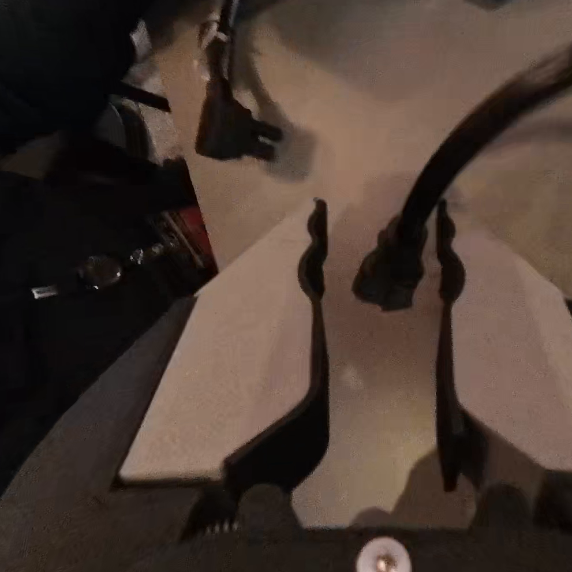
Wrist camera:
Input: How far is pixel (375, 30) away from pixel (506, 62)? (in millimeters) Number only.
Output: 76
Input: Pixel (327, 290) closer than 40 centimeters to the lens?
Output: yep
